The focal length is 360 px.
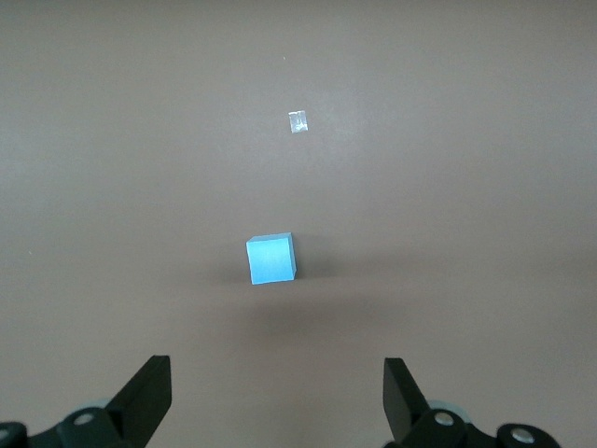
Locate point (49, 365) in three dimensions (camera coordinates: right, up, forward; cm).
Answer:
(-42.3, -23.1, 60.2)

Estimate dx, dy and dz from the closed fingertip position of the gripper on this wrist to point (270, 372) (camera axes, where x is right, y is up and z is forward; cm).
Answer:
(-3.9, -17.4, 42.5)

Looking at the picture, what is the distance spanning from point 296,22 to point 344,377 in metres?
0.54

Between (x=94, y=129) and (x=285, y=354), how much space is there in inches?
17.96

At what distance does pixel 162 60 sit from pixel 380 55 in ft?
1.02

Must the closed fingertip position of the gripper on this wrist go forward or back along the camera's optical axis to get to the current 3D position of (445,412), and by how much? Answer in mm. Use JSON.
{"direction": "back", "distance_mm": 58}

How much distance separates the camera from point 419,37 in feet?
1.65

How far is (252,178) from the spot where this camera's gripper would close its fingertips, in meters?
0.41

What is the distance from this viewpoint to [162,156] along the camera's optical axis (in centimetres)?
54.3

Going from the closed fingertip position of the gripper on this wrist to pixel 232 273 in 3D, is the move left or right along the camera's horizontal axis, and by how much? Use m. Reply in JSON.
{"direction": "left", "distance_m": 0.097}

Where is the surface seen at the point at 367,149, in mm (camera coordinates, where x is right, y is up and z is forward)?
(98, 115, 531)

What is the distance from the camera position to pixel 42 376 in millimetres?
606

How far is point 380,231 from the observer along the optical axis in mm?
550

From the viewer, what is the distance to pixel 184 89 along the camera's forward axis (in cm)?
52.5

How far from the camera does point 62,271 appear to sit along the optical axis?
57.8 cm

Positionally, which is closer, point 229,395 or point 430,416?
point 430,416

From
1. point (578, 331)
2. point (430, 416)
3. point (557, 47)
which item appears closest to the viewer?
point (430, 416)

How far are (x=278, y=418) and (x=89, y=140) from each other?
1.756 feet

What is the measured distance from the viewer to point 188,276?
0.57 metres

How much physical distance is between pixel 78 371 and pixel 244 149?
0.46m

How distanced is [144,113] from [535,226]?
60.8 centimetres

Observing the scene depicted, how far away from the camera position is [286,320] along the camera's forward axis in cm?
57.6

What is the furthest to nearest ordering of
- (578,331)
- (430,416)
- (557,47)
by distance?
(578,331) > (557,47) > (430,416)

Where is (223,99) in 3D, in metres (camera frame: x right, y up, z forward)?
(-0.114, 0.188, 0.526)

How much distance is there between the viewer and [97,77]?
527 mm

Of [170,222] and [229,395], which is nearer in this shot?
[170,222]
